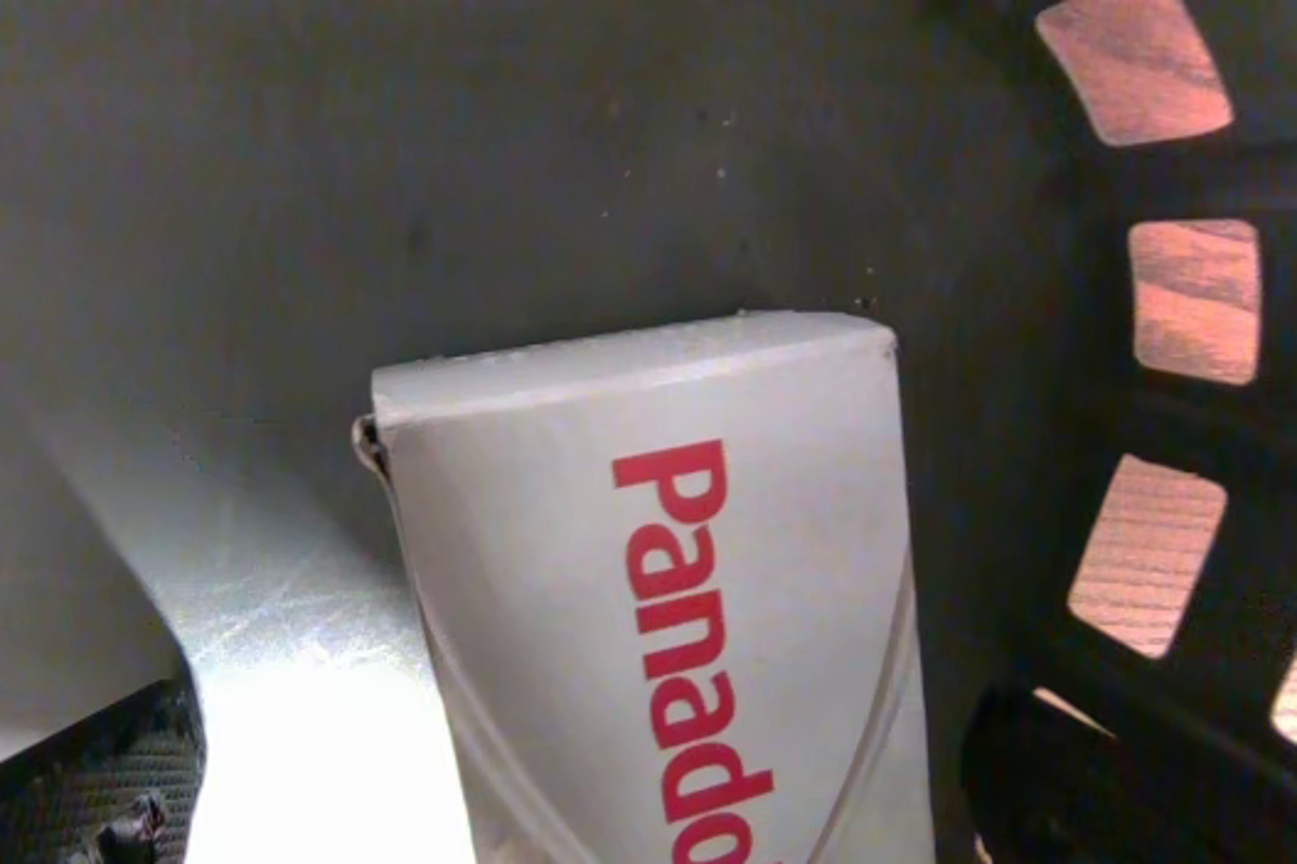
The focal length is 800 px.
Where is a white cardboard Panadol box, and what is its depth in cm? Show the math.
Location: (648, 478)
Opposite edges: (430, 630), (908, 593)
Apparent size = sqrt((908 - 430)^2 + (630 - 593)^2) = 479 px
Physical size ≈ 4.8 cm
Depth = focal length * physical size / apparent size = 800 * 4.8 / 479 = 8.0 cm
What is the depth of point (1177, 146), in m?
0.078
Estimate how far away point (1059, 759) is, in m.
0.077
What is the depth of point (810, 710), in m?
0.080
